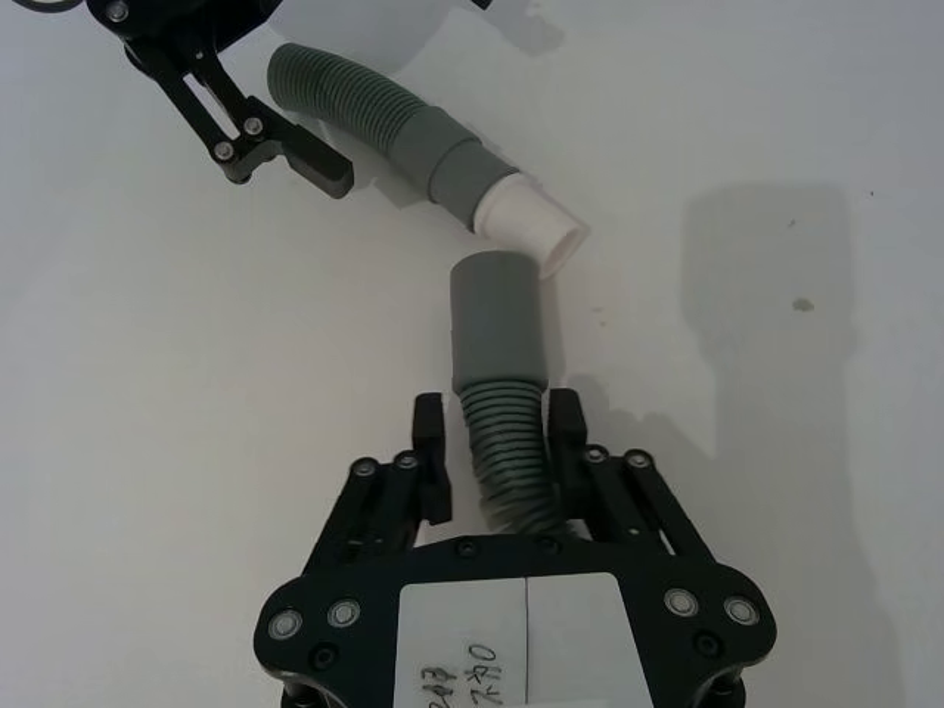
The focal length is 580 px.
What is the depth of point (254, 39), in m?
0.234
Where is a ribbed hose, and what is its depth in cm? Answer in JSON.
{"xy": [322, 84], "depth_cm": 18.3}
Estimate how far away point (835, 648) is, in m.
0.127
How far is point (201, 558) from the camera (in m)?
0.169
